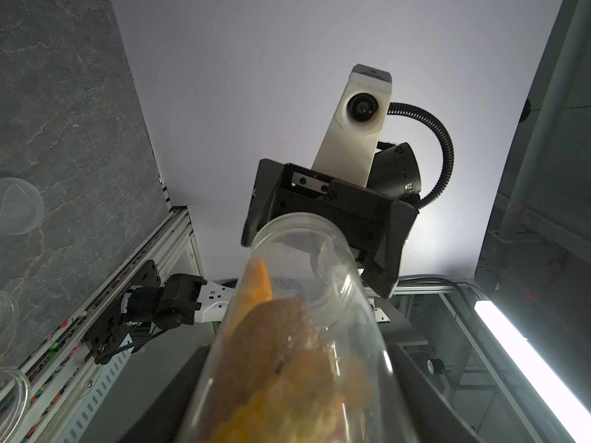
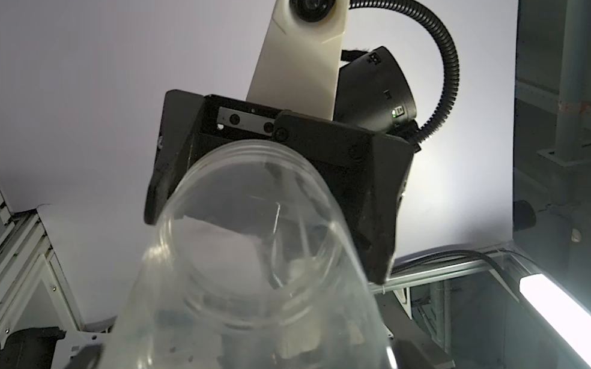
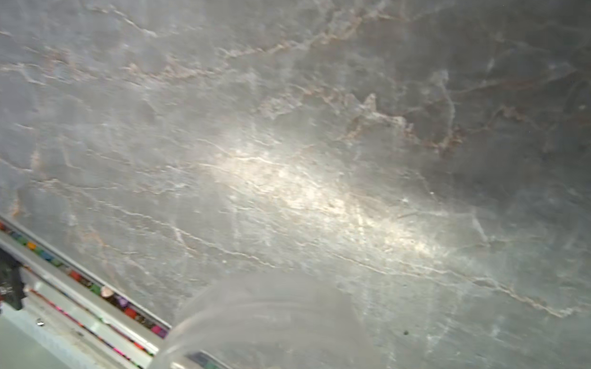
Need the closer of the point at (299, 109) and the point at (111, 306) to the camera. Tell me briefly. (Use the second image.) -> The point at (299, 109) is the nearer one.
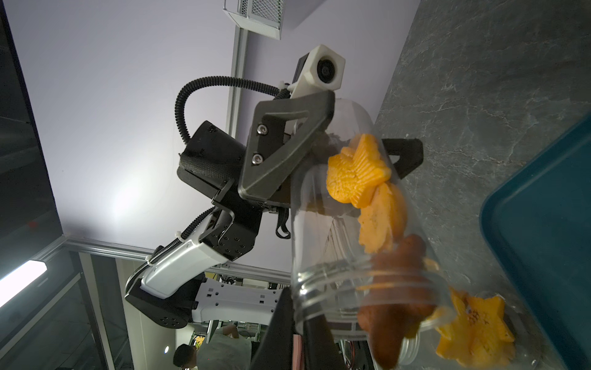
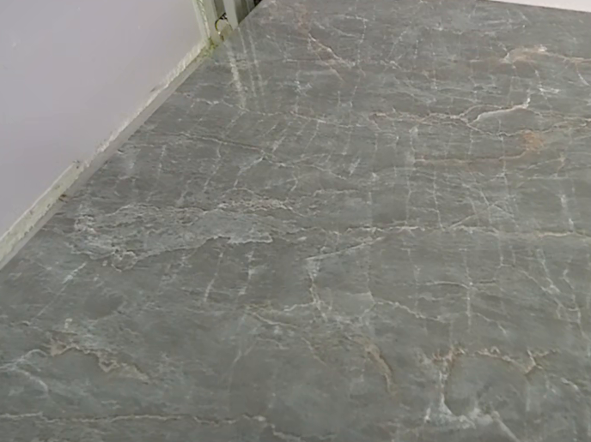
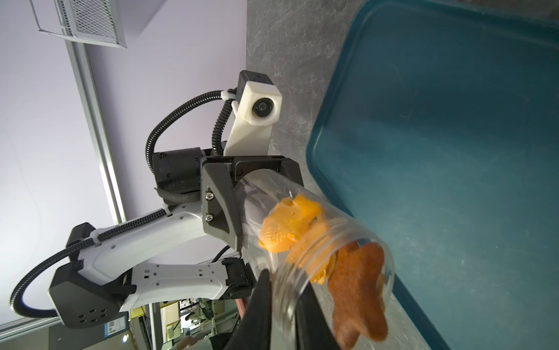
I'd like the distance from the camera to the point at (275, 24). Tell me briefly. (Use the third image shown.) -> 5.4 inches or so.
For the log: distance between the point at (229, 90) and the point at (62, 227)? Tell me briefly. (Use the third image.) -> About 8.0 inches.
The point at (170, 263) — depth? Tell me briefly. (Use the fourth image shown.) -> Depth: 10.5 inches.
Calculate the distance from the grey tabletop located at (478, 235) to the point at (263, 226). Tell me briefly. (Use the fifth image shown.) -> Looks like 4.0 inches.
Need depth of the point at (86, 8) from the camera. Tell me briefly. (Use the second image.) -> About 22.1 inches from the camera.
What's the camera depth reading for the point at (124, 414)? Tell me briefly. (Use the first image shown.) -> 18.4 inches.
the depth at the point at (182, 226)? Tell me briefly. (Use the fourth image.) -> Somewhere near 27.7 inches.
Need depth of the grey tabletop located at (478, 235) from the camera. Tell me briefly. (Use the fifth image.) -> The grey tabletop located at (478, 235) sits about 10.1 inches away.
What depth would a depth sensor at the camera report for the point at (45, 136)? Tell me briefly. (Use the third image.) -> Roughly 8.5 inches.
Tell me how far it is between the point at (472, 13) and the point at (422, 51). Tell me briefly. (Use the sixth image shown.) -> I get 1.4 inches.
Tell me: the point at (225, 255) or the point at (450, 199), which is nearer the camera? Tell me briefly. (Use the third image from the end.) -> The point at (225, 255), by the look of it.
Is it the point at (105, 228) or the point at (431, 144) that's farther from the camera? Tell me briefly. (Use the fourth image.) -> The point at (105, 228) is the farther one.
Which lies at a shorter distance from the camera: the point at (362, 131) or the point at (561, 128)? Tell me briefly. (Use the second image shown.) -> The point at (362, 131), it seems.
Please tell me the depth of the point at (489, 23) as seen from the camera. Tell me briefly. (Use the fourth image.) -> That's 10.5 inches.
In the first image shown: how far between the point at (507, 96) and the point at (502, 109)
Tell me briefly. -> I get 1.1 inches.
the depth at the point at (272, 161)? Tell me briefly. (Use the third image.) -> The camera is 6.2 inches from the point at (272, 161).
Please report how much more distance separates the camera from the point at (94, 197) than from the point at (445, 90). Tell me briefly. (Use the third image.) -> Estimated 3.7 inches.
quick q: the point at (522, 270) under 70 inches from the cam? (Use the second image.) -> Yes.
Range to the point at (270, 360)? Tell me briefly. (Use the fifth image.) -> Roughly 9.2 inches.
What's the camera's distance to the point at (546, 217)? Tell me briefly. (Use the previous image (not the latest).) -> I'd estimate 10.1 inches.
